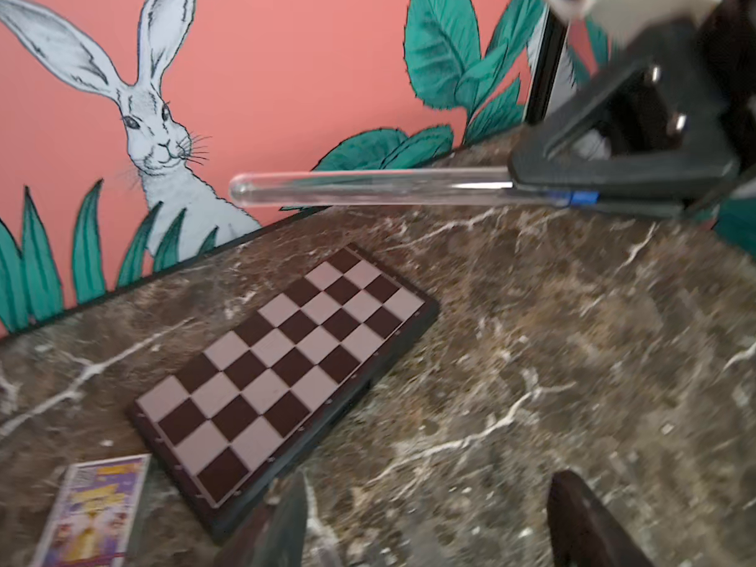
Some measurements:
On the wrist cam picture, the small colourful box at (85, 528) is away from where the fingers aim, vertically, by 0.228 m down.
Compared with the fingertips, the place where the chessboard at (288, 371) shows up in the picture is higher.
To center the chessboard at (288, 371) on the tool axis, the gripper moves 0.128 m to the left and 0.189 m down.
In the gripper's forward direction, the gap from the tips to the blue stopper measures 0.107 m.
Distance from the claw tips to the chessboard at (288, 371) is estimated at 0.339 m.
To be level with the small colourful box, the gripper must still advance 0.131 m.
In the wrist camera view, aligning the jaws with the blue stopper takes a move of 0.069 m to the right and 0.027 m up.
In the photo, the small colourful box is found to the left of the gripper.
